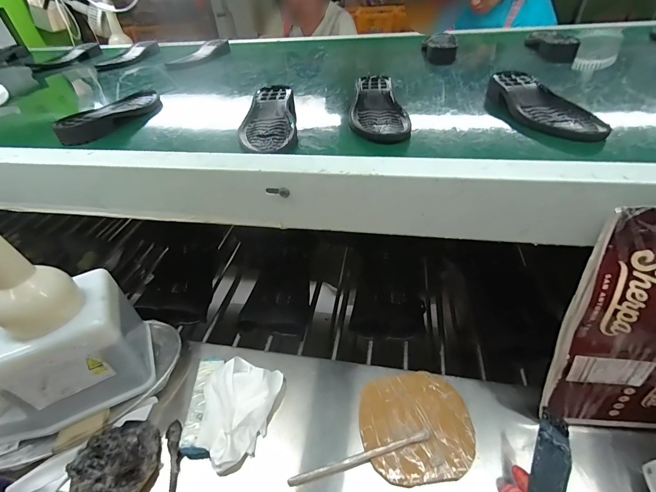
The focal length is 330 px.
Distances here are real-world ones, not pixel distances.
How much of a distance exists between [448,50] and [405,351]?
636 millimetres

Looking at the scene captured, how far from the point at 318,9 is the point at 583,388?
1572mm

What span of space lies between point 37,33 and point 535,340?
1.924 m

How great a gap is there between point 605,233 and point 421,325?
35.2 centimetres

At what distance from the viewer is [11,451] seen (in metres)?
0.464

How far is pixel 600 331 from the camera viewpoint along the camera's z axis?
36.9cm

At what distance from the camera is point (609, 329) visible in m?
0.364

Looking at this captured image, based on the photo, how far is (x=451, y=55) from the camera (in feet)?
2.339

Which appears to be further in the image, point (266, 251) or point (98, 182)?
point (266, 251)

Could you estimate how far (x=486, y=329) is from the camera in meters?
0.597

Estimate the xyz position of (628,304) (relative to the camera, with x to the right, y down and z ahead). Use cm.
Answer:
(31.2, 6.1, 34.2)

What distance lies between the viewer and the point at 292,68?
753mm

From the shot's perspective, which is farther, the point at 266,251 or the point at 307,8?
the point at 307,8

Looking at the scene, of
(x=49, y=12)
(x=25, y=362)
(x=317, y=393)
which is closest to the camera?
(x=25, y=362)

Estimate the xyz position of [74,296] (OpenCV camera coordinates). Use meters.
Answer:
(-0.353, 0.070, 0.459)

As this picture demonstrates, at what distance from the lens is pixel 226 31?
198.1 cm

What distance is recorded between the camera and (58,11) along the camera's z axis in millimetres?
1273

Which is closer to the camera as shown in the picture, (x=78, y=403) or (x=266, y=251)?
(x=78, y=403)

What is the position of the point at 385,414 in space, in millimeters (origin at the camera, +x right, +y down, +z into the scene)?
(84, 248, 483)

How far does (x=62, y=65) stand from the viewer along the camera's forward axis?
1.023m

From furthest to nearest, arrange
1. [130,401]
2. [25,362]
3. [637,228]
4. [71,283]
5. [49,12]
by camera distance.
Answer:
[49,12] > [130,401] > [71,283] > [25,362] > [637,228]

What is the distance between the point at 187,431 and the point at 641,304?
0.565 m

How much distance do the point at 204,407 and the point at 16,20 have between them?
64.71 inches
